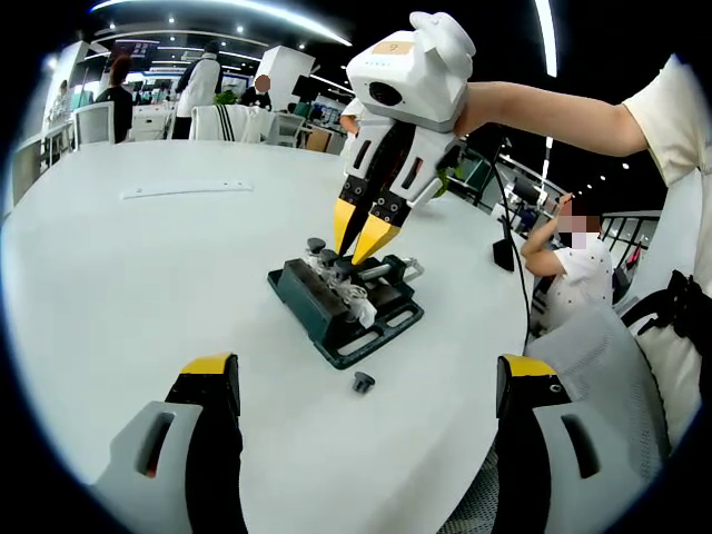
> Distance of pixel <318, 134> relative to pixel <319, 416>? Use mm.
3388
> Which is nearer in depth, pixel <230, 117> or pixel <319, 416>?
pixel <319, 416>
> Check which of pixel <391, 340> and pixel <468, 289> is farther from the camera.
pixel <468, 289>
